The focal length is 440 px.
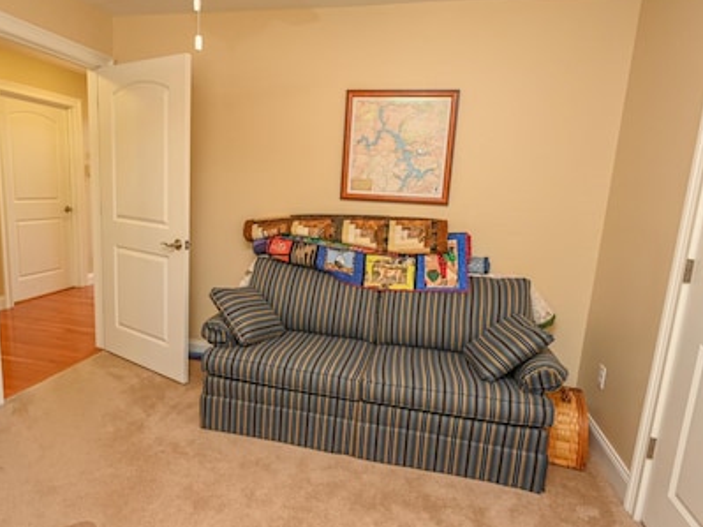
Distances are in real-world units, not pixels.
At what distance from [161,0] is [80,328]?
8.76 feet

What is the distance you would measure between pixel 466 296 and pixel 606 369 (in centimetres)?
78

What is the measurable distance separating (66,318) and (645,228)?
436cm

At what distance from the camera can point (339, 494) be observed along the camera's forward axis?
74.8 inches

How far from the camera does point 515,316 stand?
95.8 inches

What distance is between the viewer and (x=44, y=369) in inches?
109

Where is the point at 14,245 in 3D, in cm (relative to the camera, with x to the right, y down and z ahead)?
(-334, -18, 401)

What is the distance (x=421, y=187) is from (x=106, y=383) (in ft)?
7.73

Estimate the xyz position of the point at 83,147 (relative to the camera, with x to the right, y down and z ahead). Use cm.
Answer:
(-302, -130, 463)

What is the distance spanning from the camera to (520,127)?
266cm

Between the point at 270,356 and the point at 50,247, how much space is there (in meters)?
3.69

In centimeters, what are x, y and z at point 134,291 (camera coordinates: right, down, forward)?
(-150, 19, 287)

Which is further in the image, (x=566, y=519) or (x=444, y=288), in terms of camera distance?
(x=444, y=288)

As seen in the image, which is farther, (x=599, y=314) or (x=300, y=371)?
(x=599, y=314)

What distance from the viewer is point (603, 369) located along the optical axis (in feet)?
8.05

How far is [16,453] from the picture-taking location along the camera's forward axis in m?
1.92

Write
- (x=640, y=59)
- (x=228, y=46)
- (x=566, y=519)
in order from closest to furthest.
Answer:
(x=566, y=519)
(x=640, y=59)
(x=228, y=46)

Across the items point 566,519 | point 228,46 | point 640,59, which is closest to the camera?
point 566,519

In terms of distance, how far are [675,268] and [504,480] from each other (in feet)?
3.74

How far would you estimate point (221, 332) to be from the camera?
2.31m

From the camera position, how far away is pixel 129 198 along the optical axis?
279 cm

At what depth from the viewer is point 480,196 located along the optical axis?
2.75m
